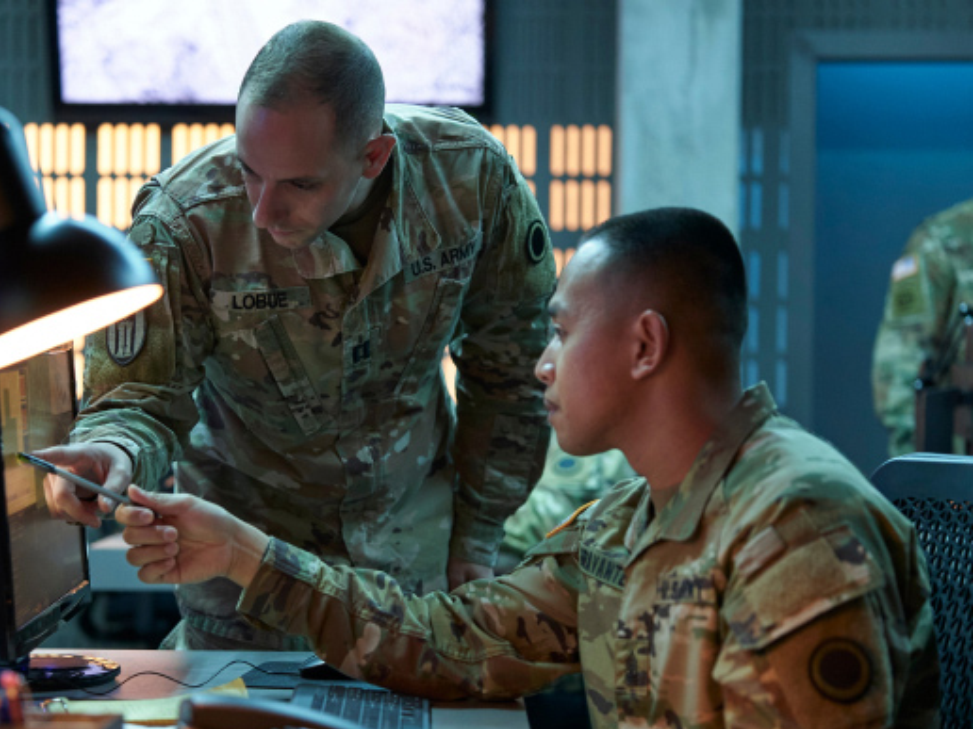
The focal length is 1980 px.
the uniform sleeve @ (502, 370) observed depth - 2.5 meters
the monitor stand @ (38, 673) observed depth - 2.0 meters
